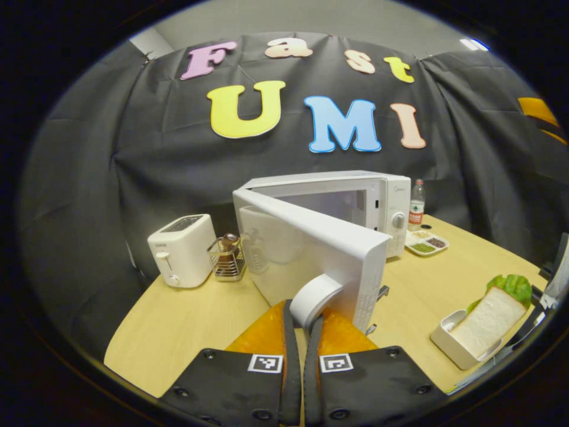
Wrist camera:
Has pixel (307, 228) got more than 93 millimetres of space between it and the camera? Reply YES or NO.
YES

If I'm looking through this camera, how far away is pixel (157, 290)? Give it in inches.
17.8 inches

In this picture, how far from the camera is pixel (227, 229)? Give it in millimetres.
802 millimetres

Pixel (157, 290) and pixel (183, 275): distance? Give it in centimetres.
14.4 centimetres

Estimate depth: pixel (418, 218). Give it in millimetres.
629 millimetres

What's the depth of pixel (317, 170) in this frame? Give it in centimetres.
79.6 centimetres

